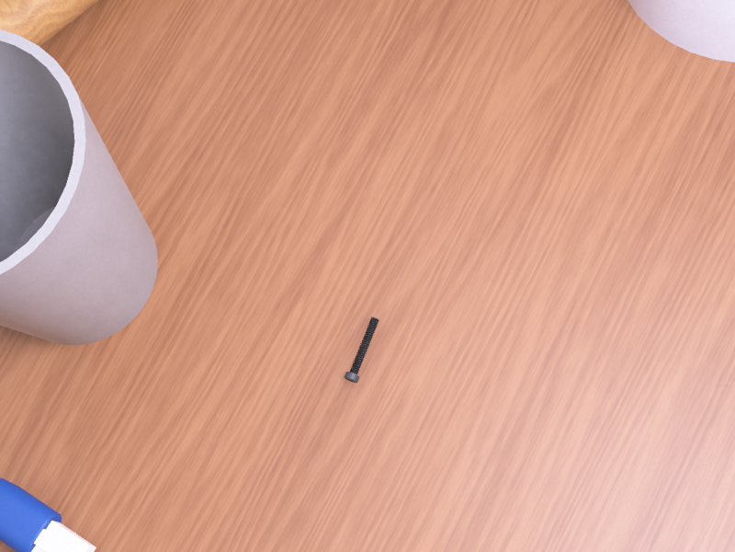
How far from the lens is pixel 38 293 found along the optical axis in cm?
34.2

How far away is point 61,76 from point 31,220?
10.5cm

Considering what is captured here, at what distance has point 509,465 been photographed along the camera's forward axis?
382 millimetres

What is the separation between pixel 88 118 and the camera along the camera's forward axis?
1.103 feet

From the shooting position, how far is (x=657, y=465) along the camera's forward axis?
375 mm

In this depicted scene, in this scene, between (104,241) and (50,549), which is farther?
(50,549)

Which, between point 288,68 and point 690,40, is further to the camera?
point 288,68

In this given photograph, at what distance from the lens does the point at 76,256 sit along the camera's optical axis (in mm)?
341

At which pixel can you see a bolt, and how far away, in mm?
(362, 351), 395 mm

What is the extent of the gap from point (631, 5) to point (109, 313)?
20.1cm

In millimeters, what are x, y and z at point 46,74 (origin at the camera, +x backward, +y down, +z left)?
(-339, -55, 87)

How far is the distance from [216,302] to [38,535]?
0.092 meters

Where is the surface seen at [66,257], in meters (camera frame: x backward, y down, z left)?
(-0.336, -0.005, 0.081)

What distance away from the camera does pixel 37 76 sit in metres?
0.348

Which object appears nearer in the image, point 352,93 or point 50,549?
point 50,549

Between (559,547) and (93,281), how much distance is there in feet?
0.522

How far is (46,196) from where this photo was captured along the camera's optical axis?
16.50 inches

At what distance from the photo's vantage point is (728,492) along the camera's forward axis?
1.215 ft
